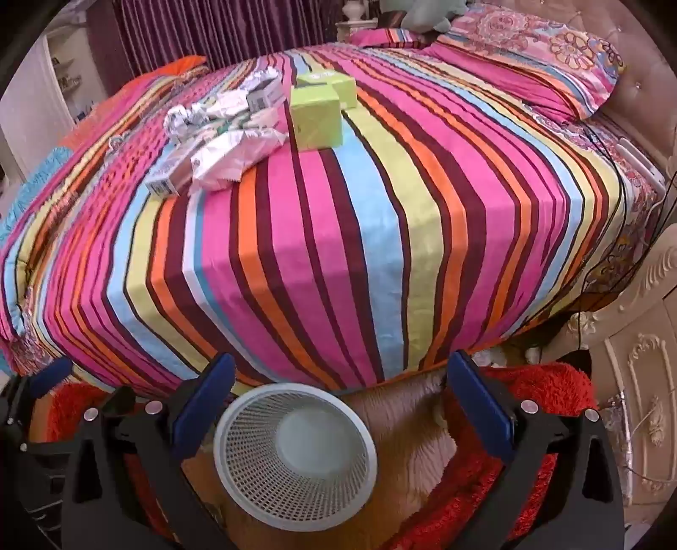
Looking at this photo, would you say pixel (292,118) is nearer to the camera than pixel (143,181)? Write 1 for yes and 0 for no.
1

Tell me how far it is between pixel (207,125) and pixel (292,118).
7.5 in

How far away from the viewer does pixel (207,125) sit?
11.8 in

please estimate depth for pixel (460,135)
9.9 in

